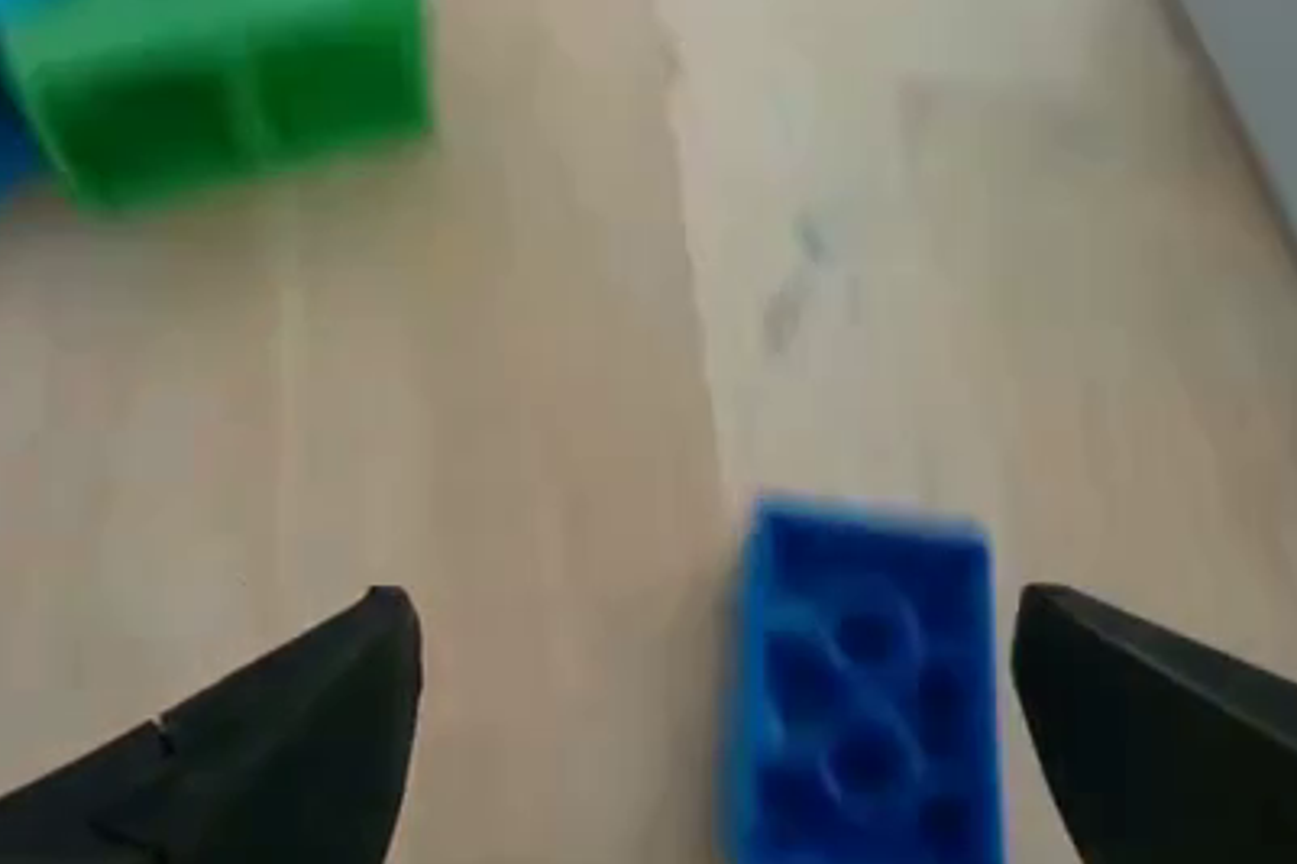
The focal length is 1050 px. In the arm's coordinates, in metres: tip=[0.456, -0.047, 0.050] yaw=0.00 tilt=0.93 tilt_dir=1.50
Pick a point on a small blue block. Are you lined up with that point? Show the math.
Small blue block: at (868, 703)
Spot straight below the gripper: (661, 747)
Gap right in the picture: about 0.023 m
Gap up in the picture: about 0.000 m
Picture right, in the arm's axes = (cos(yaw), sin(yaw)) = (cos(0.00), sin(0.00)) = (1.000, 0.000)
Picture up, in the arm's axes = (-sin(yaw), cos(yaw)) = (0.000, 1.000)
Move = gap right * picture right + gap up * picture up = 0.023 * (1.000, 0.000) + 0.000 * (0.000, 1.000) = (0.023, 0.000) m
Goal = tip + move = (0.456, -0.047) + (0.023, 0.000) = (0.479, -0.047) m
Length of the move = sqrt(0.023^2 + 0.000^2) = 0.023 m
Lined up (within 0.02 m)? 0.023 >= 0.02, so no
